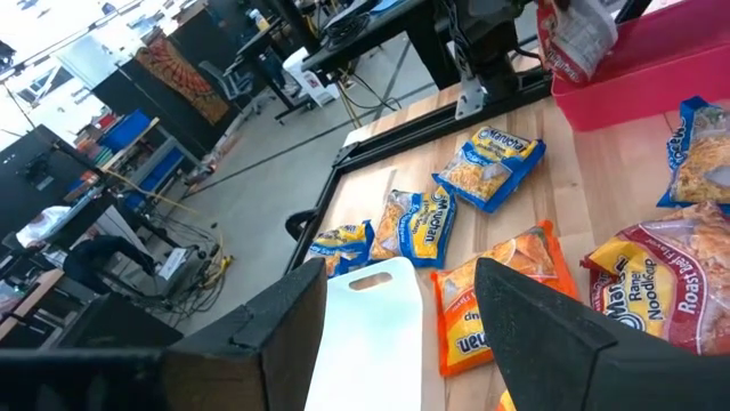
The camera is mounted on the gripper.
> Give the depth of the pink bin near (665,66) relative to the camera. In m, please. Number only.
0.377
> What do the fingertips have to move, sideways, up/down and forward/back, to reach the red Maruchan packet near (576,29)? In m, please.
right by 0.228, then up by 0.106, then forward by 0.371
> Quick one: lateral offset from the jaws to the pink bin near (665,66)? In m, please.
right by 0.295
> in gripper-cam coordinates, is the pink bin near (665,66) an up move or a down move?
up
